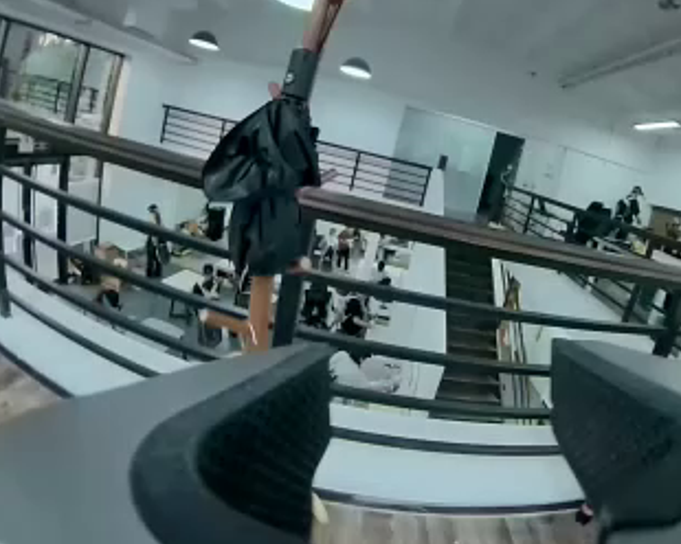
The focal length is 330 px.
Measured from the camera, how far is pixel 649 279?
2.154 feet

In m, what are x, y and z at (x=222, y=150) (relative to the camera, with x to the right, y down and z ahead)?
(-0.167, -0.158, 0.445)

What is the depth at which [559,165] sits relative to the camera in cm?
479.7

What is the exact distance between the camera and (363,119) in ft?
17.710

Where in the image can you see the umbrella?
[264, 189]

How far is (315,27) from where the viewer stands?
1.261 ft

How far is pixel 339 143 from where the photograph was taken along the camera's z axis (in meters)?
5.720

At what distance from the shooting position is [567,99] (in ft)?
13.830

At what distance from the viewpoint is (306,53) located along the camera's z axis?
405mm

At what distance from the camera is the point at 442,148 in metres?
5.376
